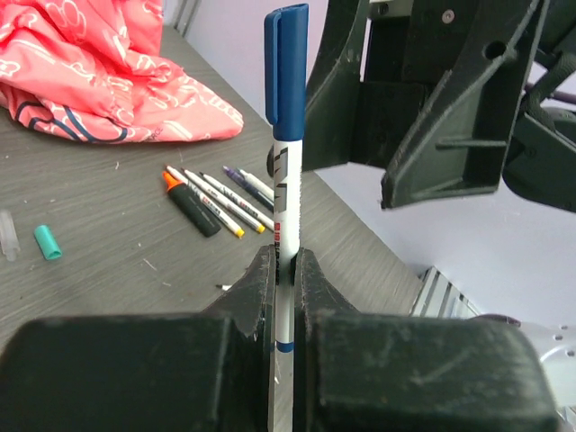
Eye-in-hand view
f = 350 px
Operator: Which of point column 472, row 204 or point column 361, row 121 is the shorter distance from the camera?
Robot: point column 361, row 121
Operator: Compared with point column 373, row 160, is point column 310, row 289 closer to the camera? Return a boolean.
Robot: true
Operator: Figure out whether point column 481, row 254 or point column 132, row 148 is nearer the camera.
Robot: point column 132, row 148
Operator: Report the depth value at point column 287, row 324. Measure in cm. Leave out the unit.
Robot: 14.1
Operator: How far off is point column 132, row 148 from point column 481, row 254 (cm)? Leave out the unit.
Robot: 58.4
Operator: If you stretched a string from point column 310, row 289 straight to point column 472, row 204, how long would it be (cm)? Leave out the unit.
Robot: 58.8
